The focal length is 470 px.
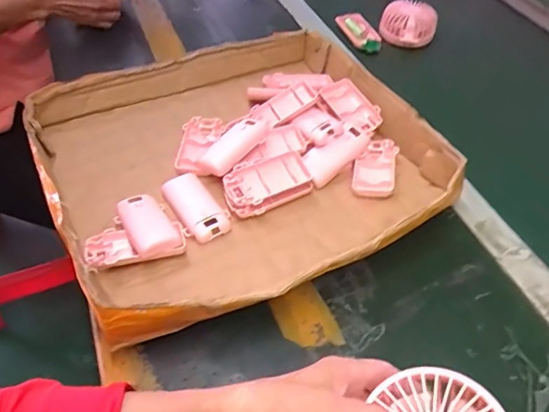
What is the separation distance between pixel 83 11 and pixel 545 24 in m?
0.760

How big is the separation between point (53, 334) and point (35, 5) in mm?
815

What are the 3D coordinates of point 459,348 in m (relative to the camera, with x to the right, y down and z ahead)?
(0.168, 0.130, 0.433)

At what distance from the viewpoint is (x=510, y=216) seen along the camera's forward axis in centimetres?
99.5

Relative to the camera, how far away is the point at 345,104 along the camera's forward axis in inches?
24.51

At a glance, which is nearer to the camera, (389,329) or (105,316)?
(105,316)

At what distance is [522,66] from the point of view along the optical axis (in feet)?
2.843

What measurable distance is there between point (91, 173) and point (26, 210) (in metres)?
0.461

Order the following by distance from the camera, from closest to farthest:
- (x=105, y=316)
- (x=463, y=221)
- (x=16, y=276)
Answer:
(x=105, y=316) → (x=463, y=221) → (x=16, y=276)

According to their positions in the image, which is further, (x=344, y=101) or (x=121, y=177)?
(x=344, y=101)

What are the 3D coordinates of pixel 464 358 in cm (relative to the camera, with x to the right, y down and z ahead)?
(17.1, 13.7, 42.7)

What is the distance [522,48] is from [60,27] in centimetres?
77.4

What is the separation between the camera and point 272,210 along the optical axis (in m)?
0.515

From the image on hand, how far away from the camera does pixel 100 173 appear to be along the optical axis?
56.9 cm

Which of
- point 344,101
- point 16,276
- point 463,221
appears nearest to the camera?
point 463,221

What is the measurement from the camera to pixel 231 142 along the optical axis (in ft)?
1.810

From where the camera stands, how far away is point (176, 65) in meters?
0.630

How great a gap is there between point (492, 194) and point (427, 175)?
0.531 metres

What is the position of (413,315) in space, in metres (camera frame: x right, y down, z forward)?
(0.133, 0.104, 0.453)

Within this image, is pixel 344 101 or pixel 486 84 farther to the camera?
pixel 486 84

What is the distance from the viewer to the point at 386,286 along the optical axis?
47.7 cm

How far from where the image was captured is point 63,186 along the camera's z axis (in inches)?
21.73

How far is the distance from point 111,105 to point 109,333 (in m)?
0.327
